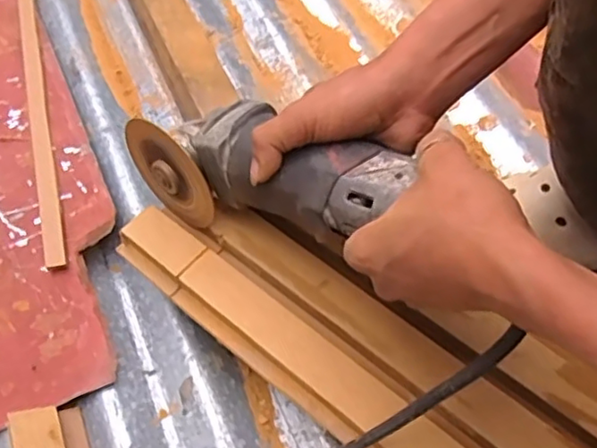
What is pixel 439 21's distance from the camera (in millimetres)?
391

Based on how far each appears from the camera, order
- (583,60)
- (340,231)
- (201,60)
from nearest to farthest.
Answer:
(583,60), (340,231), (201,60)

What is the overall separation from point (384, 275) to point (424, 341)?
12.3 cm

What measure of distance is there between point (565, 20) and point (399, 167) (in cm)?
11.0

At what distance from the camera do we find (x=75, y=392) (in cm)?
46.8

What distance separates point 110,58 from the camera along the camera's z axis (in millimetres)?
721

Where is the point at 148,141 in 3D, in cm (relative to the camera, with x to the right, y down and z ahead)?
(-11.7, -6.2, 46.5)

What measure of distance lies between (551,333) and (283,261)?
241 millimetres

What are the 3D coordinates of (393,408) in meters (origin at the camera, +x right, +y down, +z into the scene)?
(0.063, 0.126, 0.412)

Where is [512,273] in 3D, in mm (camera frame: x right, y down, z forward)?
(95, 23, 286)

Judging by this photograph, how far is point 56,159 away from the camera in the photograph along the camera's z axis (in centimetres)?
59.5

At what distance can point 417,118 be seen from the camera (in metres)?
0.402

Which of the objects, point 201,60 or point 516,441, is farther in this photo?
point 201,60

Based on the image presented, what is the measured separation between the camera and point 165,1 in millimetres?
713

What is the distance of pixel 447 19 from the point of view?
0.390m

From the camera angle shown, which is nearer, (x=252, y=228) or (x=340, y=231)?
(x=340, y=231)

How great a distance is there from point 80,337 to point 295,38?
0.439 meters

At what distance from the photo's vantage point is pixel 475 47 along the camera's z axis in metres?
0.394

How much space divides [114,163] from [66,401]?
257 mm

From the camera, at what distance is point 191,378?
48.5 centimetres

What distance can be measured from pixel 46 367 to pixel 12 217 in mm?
157

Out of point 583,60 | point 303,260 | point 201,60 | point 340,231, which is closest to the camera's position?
point 583,60
